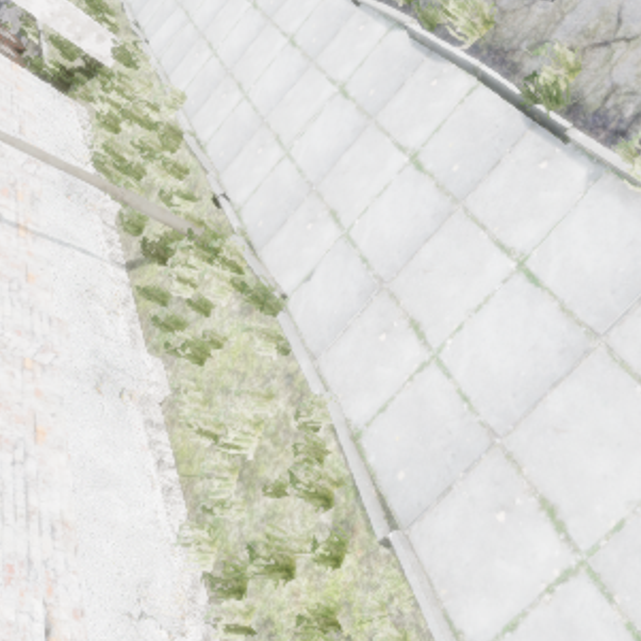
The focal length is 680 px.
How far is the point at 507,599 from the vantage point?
426 centimetres

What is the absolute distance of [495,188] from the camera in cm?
570

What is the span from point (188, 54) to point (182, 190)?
3912 mm

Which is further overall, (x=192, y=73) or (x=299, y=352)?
(x=192, y=73)

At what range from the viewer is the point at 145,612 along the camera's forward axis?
5.72 meters

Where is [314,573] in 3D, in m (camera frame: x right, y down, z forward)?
(-0.01, 2.01, 5.50)

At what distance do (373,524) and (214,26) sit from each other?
9707 millimetres

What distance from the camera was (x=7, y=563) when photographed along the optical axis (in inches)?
207

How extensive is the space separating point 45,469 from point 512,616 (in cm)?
411

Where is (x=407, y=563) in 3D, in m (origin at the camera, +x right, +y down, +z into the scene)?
(0.63, 1.68, 4.73)

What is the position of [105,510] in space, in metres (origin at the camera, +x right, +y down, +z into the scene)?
(-1.84, 1.66, 6.31)

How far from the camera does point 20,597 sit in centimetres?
512

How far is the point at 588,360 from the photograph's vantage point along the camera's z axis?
4464 mm

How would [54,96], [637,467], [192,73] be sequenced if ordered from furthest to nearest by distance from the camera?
[54,96] > [192,73] > [637,467]

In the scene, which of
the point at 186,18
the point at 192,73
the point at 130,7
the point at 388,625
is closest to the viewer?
the point at 388,625

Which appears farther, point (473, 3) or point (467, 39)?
point (467, 39)

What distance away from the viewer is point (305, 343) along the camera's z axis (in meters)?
6.72

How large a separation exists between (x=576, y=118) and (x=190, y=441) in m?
4.98

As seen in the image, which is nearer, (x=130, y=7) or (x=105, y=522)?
(x=105, y=522)

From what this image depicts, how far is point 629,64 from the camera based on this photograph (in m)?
5.17

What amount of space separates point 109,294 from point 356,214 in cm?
403

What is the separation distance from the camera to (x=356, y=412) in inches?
231

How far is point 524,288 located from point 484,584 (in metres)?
2.14
